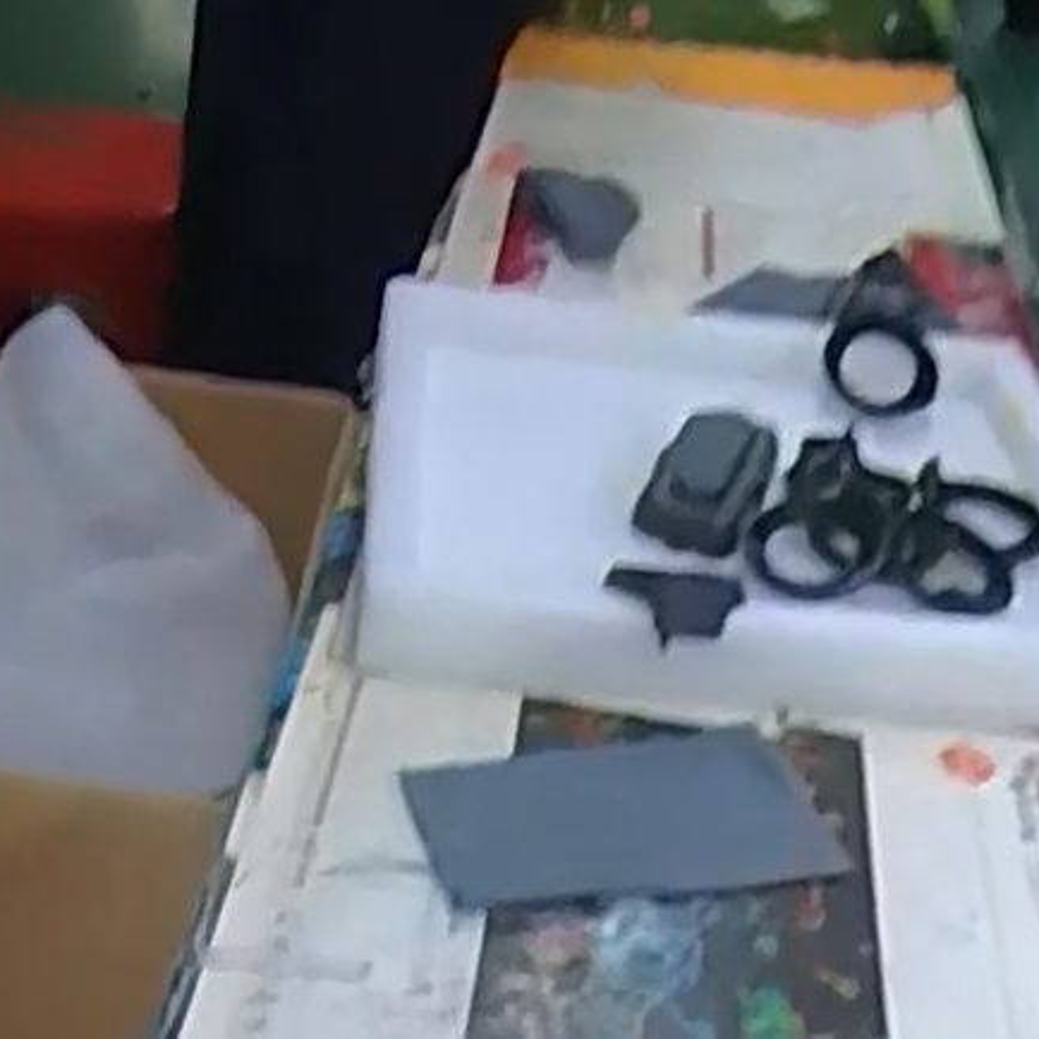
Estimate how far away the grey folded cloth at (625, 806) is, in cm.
67.5
